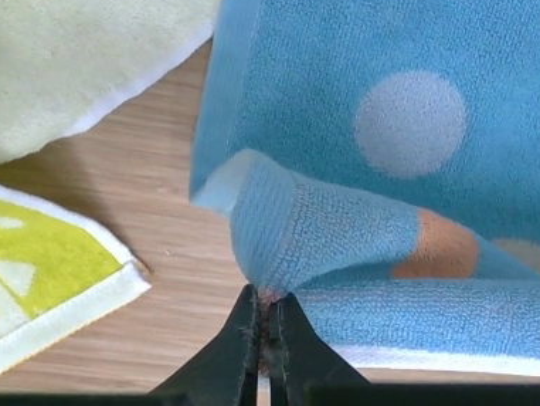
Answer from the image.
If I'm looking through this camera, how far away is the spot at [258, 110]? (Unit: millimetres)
220 millimetres.

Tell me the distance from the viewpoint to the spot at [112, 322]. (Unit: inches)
10 inches.

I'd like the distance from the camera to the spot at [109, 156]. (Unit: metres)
0.23 metres.

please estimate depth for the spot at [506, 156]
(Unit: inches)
9 inches.

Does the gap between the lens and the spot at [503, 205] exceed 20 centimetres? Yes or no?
Yes.

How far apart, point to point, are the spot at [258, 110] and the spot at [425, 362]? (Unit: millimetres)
114 millimetres.

